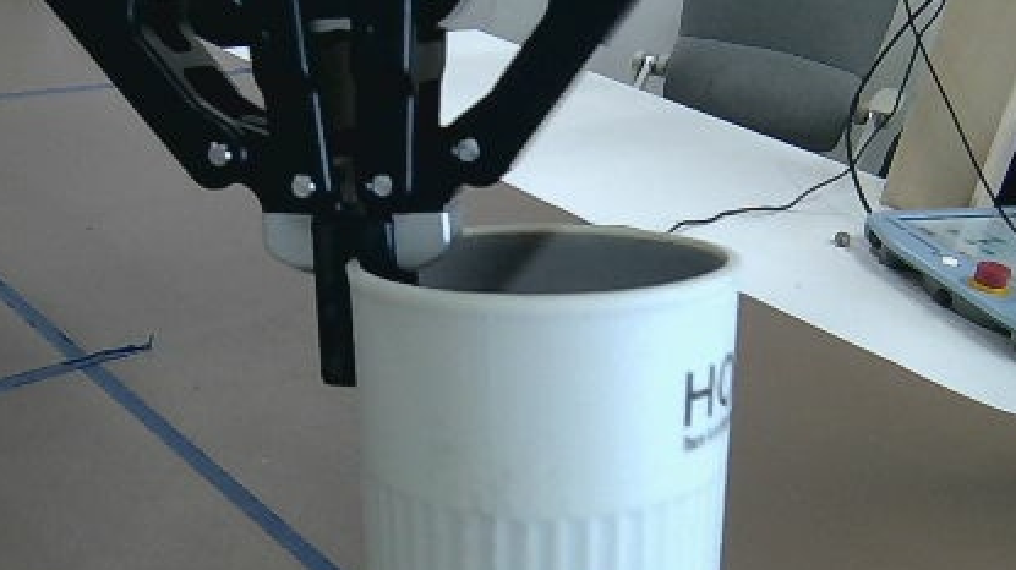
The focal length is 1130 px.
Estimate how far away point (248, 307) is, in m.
0.643
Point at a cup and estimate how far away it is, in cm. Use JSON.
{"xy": [547, 385], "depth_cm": 20.8}
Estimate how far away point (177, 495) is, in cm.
48.1
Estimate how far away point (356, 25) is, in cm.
22.6
